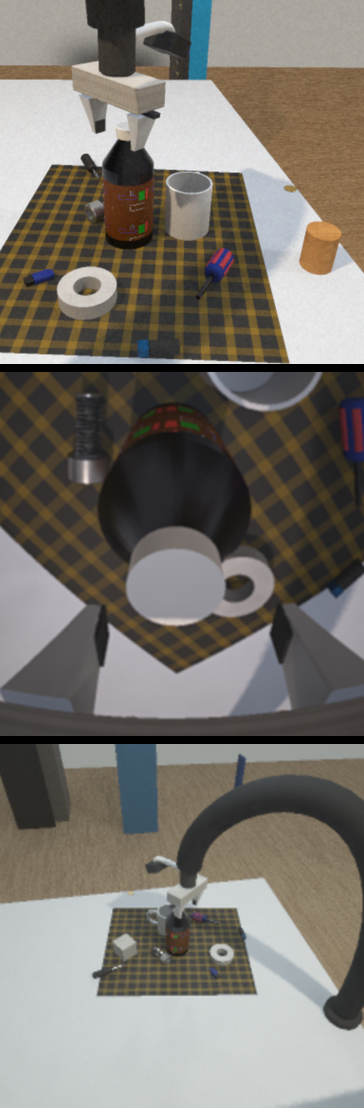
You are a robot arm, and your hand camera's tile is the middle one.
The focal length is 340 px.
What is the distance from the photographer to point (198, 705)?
0.430 metres

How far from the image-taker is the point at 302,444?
0.795 ft

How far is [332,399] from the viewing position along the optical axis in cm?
22.3

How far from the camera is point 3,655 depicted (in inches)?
14.83

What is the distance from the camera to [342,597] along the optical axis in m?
0.333

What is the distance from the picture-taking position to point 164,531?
103mm

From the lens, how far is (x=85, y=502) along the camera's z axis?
265 millimetres

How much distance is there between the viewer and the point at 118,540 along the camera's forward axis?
0.129m

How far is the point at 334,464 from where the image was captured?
0.827 ft
